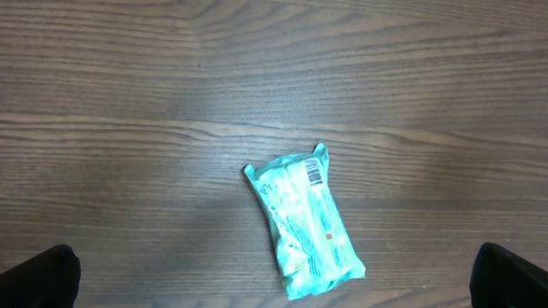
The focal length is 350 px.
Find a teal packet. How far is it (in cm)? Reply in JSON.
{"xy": [318, 260], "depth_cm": 30.9}
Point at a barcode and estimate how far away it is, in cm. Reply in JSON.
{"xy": [311, 163], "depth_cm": 32.0}
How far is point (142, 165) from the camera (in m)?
0.313
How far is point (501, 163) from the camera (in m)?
0.383
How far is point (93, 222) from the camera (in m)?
0.303
